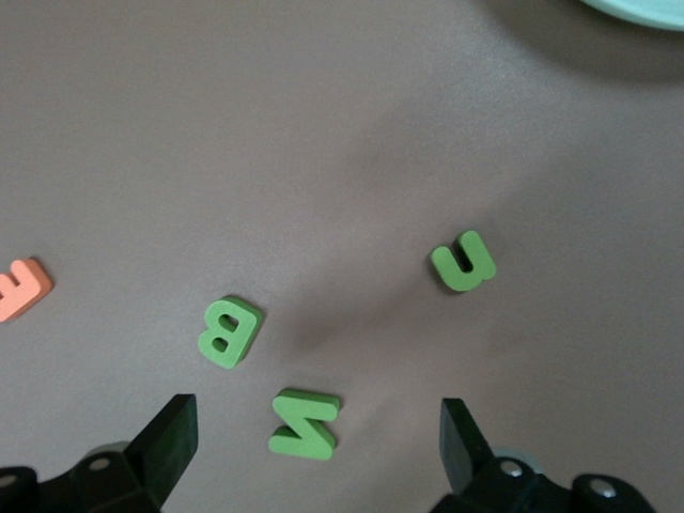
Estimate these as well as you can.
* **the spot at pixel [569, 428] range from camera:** 201 millimetres
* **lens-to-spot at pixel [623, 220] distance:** 191 millimetres
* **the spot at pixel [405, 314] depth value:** 201 millimetres
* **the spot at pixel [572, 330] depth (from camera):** 196 millimetres
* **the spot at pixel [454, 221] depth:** 196 millimetres
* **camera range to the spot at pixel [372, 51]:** 191 millimetres
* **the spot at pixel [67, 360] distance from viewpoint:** 215 millimetres
